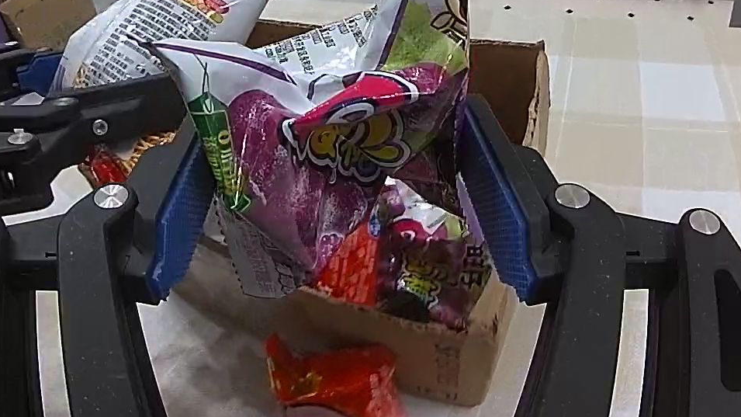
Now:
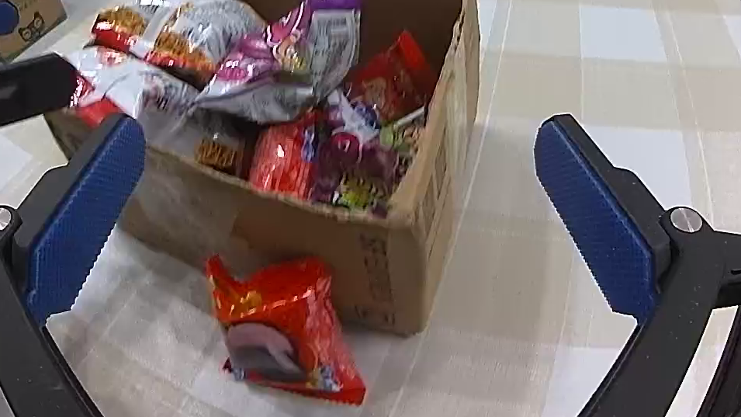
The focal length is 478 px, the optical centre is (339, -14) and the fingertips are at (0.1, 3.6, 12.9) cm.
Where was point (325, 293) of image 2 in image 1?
[389, 377]
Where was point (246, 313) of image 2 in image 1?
[305, 395]
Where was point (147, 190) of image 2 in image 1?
[201, 262]
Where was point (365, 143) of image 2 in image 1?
[432, 232]
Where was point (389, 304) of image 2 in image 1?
[454, 388]
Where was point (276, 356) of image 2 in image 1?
out of view
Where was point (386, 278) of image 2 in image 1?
[456, 373]
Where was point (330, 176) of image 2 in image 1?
[391, 256]
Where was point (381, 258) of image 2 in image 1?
[453, 360]
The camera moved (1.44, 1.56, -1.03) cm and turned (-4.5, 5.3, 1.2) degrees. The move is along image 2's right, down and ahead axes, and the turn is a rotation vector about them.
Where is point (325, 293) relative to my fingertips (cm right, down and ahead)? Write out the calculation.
Same point in image 1: (389, 377)
Lens distortion: too large to triangulate
Estimated depth ≈ 15.3 cm
Right of the camera ≈ -0.5 cm
Down from the camera ≈ 11.6 cm
From the fingertips = (right, down, depth) − fingertips = (-0.5, 11.6, 15.3) − (0.1, 3.6, 12.9) = (-0.6, 8.0, 2.4) cm
If I closed now, would that point be between the fingertips? no
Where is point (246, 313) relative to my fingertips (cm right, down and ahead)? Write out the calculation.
Same point in image 1: (305, 395)
Lens distortion: too large to triangulate
Estimated depth ≈ 15.0 cm
Right of the camera ≈ -3.6 cm
Down from the camera ≈ 12.6 cm
From the fingertips = (right, down, depth) − fingertips = (-3.6, 12.6, 15.0) − (0.1, 3.6, 12.9) = (-3.7, 9.0, 2.1) cm
If I closed now, would that point be between the fingertips? no
